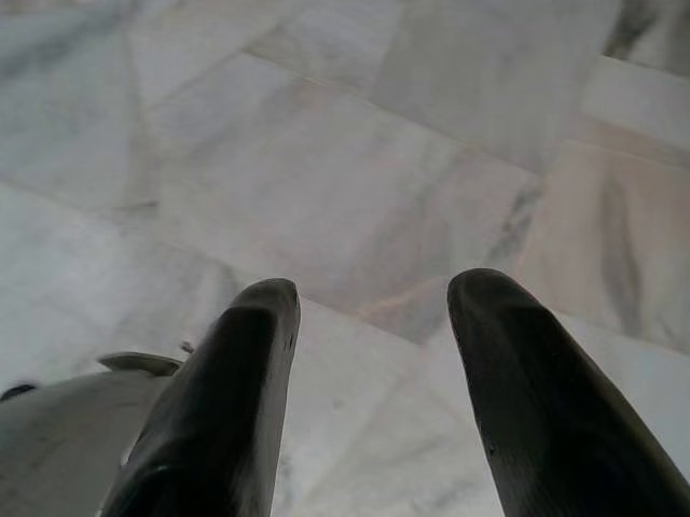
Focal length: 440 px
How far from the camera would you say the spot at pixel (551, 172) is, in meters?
The spot at pixel (551, 172) sits about 0.742 m away.
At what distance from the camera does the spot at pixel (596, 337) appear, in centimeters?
That's 68.6 cm.
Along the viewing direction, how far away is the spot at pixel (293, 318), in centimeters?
Depth: 9.3 cm.
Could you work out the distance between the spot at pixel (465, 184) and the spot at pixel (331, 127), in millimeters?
Roughly 234 mm.
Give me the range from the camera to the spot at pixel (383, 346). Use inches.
I'd say 26.0 in.
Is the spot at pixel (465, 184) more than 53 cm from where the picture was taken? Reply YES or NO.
YES
